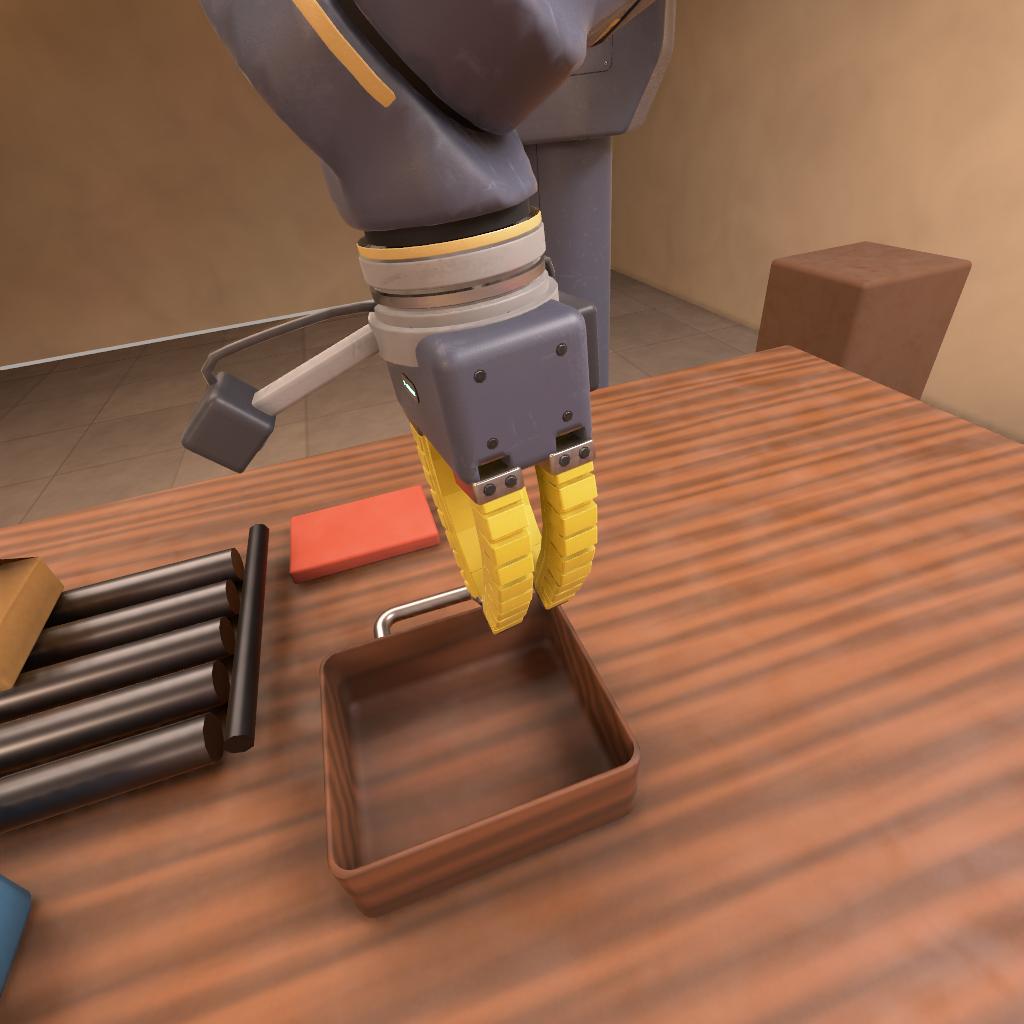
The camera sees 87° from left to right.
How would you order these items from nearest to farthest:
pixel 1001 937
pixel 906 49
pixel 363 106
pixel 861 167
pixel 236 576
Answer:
pixel 363 106
pixel 1001 937
pixel 236 576
pixel 906 49
pixel 861 167

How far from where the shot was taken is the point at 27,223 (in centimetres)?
342.9

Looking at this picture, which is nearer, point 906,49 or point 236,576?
point 236,576

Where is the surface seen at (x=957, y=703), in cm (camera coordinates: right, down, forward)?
(24.6, 10.6, 29.7)

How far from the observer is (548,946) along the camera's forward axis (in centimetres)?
22.8

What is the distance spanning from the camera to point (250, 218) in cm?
377.5

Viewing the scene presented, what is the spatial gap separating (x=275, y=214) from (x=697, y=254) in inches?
114.44

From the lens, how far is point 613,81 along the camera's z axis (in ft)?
2.271

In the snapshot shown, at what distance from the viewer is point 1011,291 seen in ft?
5.930

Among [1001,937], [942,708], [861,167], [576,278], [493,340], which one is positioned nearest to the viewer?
[493,340]

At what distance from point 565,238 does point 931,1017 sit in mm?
894

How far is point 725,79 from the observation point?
273.8cm

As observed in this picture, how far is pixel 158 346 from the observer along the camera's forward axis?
382.7 cm

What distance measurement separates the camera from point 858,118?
2.146 m

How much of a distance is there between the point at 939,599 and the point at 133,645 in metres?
0.533

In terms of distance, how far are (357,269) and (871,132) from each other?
333.8 cm

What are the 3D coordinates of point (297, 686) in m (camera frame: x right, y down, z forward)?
(-0.139, 0.113, 0.348)

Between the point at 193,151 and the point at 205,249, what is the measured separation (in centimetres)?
58.2

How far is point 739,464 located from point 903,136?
2.374 meters

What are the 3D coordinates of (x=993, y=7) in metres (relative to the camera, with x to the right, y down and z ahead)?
(1.487, -1.558, 1.661)

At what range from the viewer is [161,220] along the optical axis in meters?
3.629

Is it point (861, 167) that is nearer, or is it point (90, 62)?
point (861, 167)

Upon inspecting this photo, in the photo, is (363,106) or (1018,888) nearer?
(363,106)
